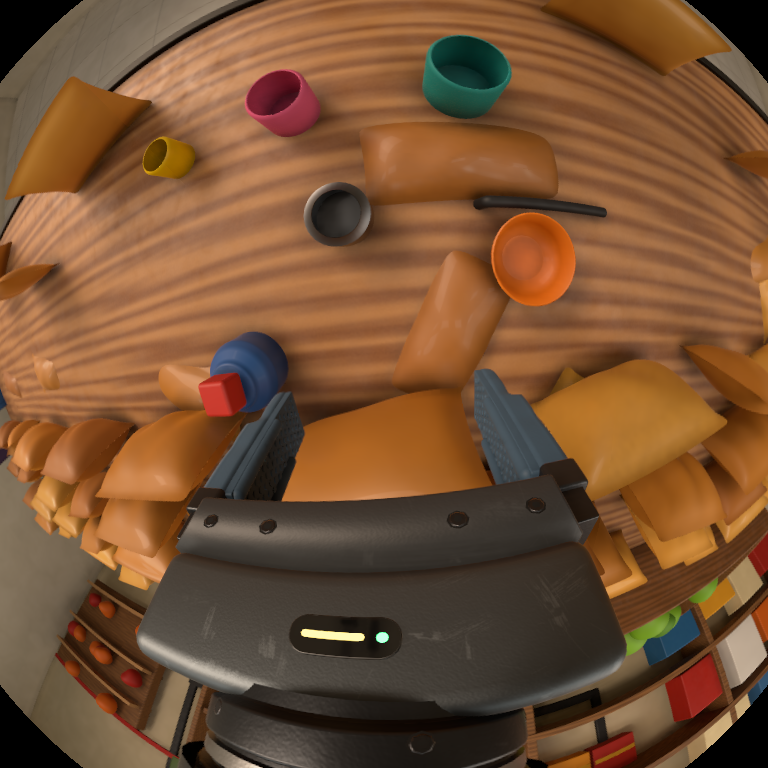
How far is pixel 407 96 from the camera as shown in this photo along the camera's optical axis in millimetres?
257

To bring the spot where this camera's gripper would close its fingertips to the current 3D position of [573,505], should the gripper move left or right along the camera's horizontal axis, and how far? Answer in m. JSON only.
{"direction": "right", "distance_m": 0.050}

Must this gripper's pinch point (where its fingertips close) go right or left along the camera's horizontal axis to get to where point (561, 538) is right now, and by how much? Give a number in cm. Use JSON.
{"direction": "right", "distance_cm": 3.5}

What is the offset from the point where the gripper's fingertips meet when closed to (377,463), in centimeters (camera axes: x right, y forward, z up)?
(-0.7, 13.2, -6.8)

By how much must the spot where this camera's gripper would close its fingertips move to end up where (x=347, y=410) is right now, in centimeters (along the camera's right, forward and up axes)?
(-5.9, 32.0, -3.2)

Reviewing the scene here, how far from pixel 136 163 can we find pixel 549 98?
2.239 ft

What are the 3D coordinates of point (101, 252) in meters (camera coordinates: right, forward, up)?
(-0.568, 0.352, 0.264)

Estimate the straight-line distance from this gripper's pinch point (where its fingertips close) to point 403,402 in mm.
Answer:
221

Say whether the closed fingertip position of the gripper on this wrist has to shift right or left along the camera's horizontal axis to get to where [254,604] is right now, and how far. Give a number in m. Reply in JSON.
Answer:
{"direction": "left", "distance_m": 0.024}

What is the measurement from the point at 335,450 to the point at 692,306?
70.5 cm

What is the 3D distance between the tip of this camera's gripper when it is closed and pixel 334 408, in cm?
33.2

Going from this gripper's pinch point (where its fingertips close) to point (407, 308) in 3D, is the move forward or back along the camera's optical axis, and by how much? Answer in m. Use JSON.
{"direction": "forward", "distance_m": 0.242}

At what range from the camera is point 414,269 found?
37.1cm

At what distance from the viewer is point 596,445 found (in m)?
0.284

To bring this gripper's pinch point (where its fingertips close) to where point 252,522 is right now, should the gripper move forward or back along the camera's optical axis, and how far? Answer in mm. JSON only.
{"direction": "back", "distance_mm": 92}

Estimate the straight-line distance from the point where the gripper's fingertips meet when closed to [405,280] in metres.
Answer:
0.272

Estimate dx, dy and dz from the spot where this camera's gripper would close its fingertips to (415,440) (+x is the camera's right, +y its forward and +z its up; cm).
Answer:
(3.2, 14.5, -4.8)

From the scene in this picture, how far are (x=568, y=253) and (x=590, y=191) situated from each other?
0.428 ft

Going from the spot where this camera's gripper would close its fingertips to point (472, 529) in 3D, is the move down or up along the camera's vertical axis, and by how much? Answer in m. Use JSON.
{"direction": "down", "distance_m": 0.019}

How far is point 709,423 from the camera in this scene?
0.221 meters
